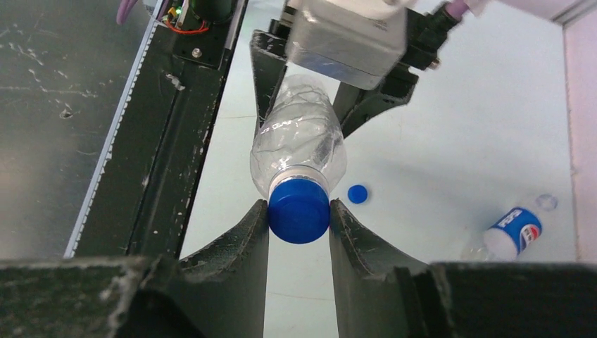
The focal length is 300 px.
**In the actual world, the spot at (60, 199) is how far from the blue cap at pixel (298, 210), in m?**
It's about 0.399m.

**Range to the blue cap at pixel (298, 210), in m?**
I'd say 0.141m.

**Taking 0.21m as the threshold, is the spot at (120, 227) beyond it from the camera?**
Yes.

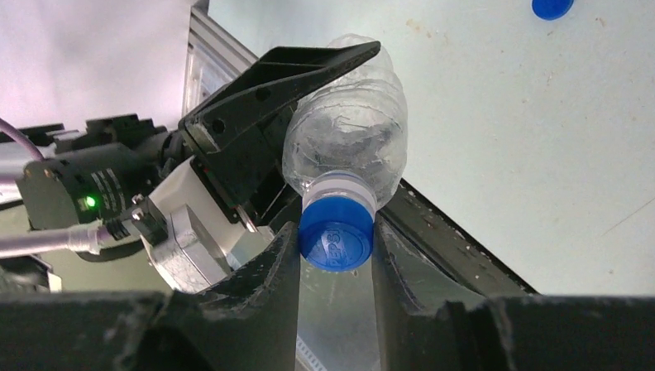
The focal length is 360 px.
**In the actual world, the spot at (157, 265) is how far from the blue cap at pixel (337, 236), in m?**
It's about 0.093m.

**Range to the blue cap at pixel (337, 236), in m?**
I'd say 0.132m.

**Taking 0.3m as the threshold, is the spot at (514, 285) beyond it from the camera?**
Yes.

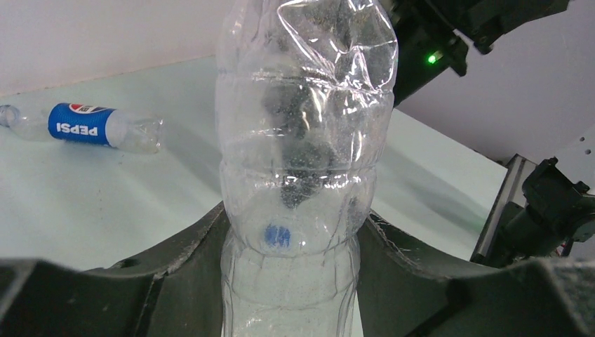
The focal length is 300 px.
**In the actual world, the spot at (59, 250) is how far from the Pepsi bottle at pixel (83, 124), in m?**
It's about 0.178m.

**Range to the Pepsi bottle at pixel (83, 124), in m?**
I'd say 0.412m.

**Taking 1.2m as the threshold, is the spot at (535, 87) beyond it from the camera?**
No.

